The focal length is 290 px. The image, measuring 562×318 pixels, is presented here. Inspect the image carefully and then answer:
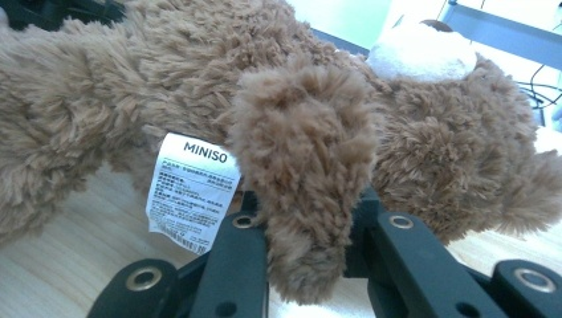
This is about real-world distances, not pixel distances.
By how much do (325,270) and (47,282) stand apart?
0.669ft

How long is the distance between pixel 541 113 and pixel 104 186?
2.11 metres

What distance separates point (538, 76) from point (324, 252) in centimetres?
224.0

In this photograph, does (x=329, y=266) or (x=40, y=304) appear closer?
(x=329, y=266)

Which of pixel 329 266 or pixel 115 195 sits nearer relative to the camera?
pixel 329 266

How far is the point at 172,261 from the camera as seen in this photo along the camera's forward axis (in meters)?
0.21

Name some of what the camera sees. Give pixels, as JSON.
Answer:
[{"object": "white care label", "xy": [192, 192]}]

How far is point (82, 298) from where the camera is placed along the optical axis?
183 millimetres

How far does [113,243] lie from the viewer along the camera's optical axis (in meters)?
0.21

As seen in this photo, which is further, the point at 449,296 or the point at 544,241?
the point at 544,241

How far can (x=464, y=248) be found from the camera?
0.24 meters

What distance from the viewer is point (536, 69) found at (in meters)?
1.65

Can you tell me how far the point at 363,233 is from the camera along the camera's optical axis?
8.0cm

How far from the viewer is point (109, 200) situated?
9.12 inches

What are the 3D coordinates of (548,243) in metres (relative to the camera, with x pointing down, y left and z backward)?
(0.077, -0.243, -0.261)

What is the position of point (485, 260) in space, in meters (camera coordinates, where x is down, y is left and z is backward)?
(0.086, -0.173, -0.240)

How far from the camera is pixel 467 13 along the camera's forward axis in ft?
4.89

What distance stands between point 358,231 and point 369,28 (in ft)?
6.74
